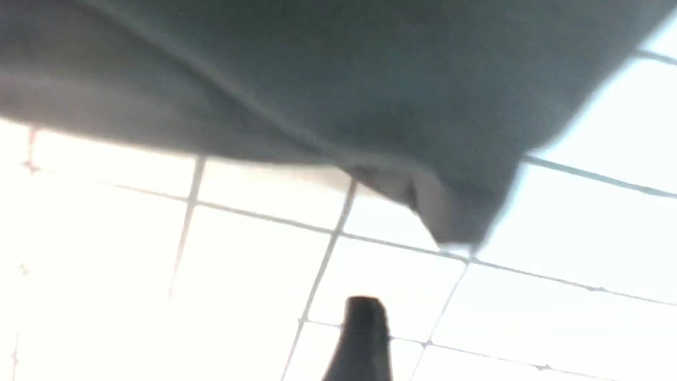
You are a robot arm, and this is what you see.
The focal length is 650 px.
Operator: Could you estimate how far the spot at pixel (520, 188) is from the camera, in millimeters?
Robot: about 210 mm
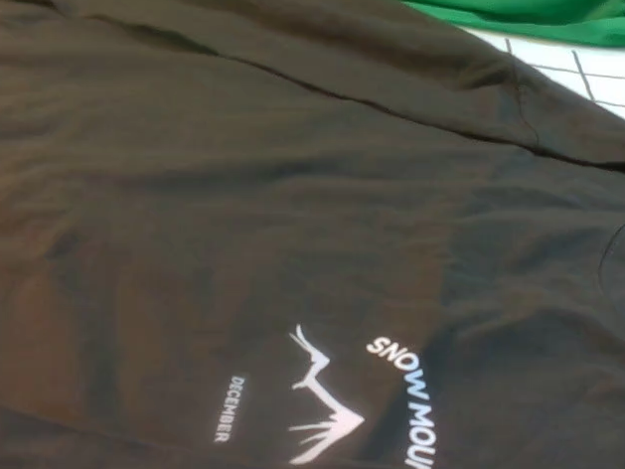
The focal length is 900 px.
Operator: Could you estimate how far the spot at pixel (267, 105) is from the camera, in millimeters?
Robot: about 486 mm
